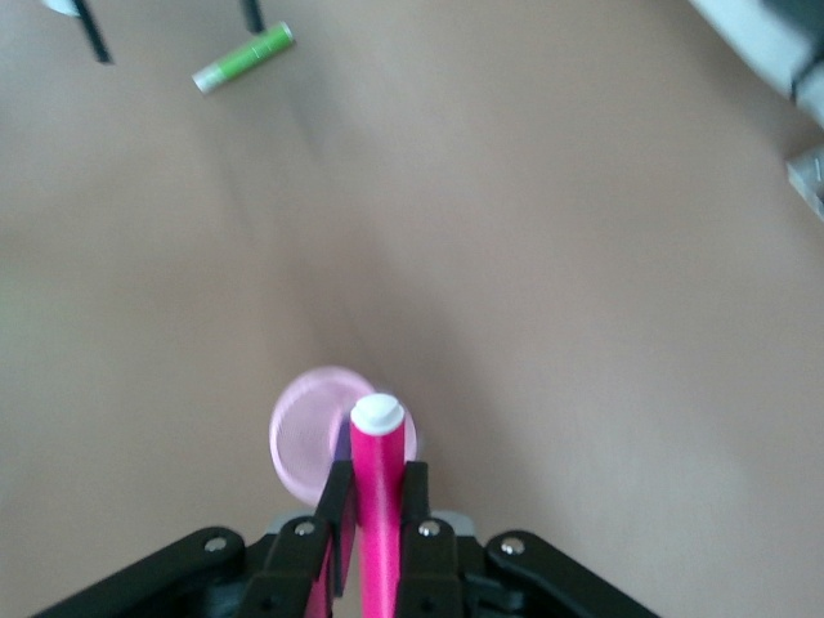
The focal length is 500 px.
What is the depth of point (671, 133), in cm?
45.4
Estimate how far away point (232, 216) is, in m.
0.55
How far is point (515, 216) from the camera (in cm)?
46.7
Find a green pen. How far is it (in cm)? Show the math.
Position in the image: (276, 39)
Edge pixels: (197, 86), (290, 31)
Span in the image = √((290 - 197)² + (86 - 31)²) = 108 px
True span ≈ 13.3 cm
Depth = focal length · true span / span in the image = 500 · 13.3 / 108 = 61.6 cm
